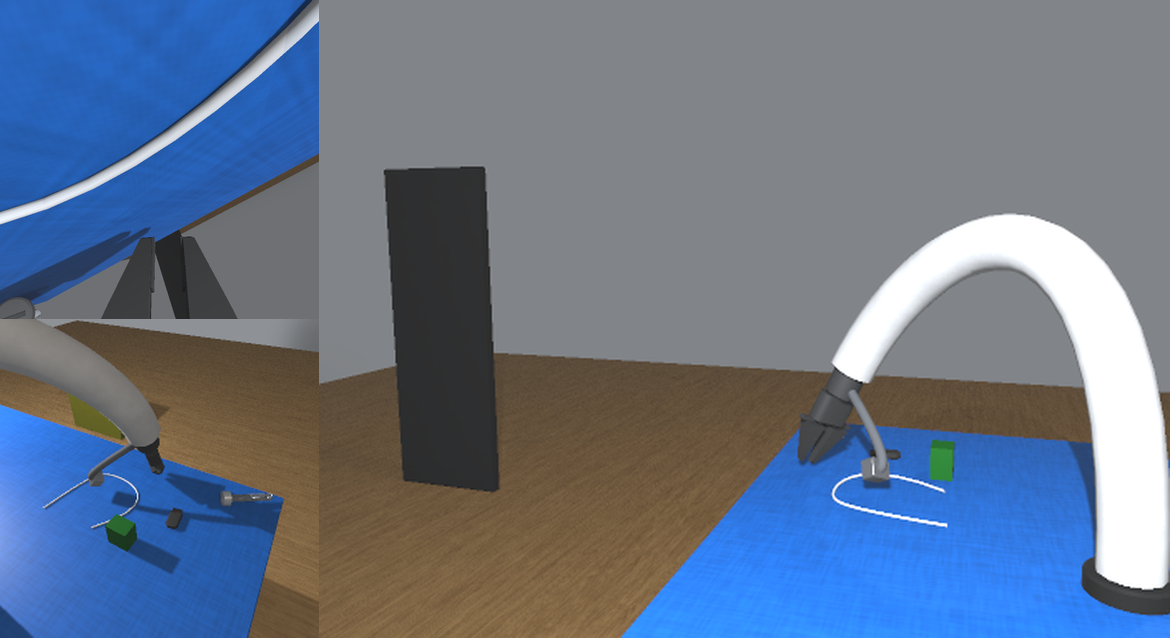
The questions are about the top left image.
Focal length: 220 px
Of the two, point (180, 194) and point (131, 242), which is closest to the camera?

Point (180, 194)

At what distance from the camera does point (173, 269) appear?

89.7 inches

Point (150, 23) is how far from the camera?

1.4 inches

What's the distance from my viewpoint to point (116, 240)?

5.8 inches

please estimate depth for point (241, 193)

6.2 inches

How far is point (162, 123) from me, looking through this camera?

2.3 inches

